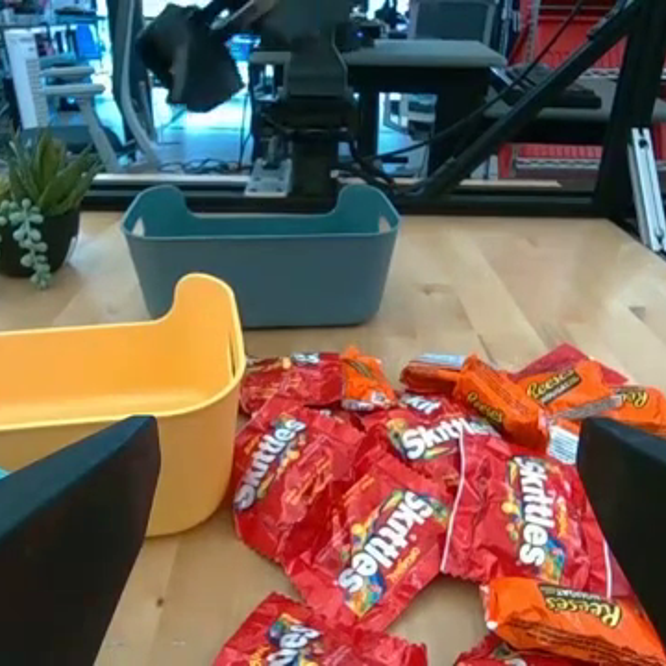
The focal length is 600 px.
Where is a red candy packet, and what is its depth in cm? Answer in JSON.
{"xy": [367, 565], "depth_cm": 25.4}
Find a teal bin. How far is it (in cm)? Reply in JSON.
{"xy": [302, 265], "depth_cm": 42.6}
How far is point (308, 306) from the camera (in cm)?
44.8
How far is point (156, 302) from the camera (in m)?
0.438
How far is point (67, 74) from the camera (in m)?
3.094
